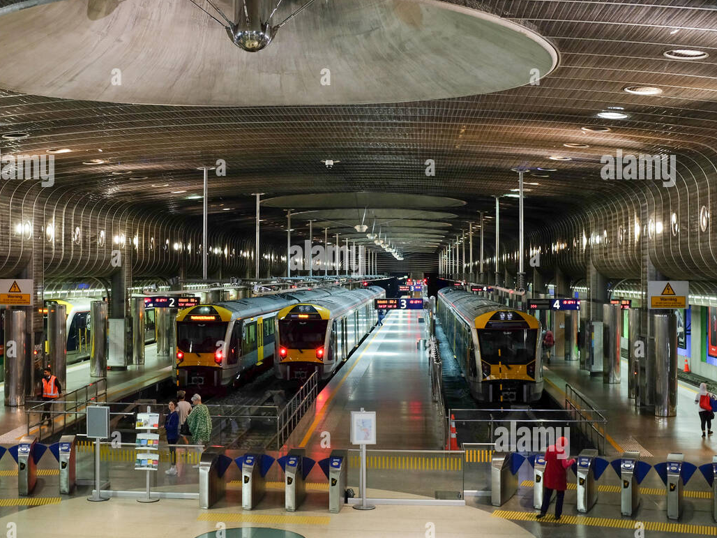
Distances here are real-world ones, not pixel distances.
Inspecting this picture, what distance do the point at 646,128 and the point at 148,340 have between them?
3156 centimetres

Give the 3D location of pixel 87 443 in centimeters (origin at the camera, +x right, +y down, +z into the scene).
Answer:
(-493, 317, 1493)

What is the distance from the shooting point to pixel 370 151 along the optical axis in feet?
63.6

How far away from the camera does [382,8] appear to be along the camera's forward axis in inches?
501

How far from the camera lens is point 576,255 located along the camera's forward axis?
106 feet

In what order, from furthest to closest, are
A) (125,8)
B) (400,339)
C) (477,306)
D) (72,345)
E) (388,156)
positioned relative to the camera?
(400,339)
(72,345)
(477,306)
(388,156)
(125,8)

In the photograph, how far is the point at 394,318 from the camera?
69.0m

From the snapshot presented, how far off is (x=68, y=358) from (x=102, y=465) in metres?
20.2

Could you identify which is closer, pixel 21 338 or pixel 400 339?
pixel 21 338

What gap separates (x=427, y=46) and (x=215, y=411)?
26.1 feet

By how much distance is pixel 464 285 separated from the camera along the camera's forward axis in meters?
43.9

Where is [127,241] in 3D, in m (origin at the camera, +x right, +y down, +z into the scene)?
(-8.62, -1.02, 30.82)

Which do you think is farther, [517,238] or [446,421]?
[517,238]

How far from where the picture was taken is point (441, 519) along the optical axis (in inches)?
455

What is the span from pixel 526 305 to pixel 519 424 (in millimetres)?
9083

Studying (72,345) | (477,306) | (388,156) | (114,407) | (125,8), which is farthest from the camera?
(72,345)

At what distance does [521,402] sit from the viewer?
21781 mm

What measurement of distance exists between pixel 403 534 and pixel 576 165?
41.8ft

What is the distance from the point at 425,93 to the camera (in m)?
13.5

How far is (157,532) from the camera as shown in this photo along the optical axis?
10646 millimetres

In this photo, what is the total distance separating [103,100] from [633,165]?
12.7 metres

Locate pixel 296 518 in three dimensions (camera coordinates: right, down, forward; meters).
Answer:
(-0.87, 3.49, 11.55)

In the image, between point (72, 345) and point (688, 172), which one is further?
point (72, 345)
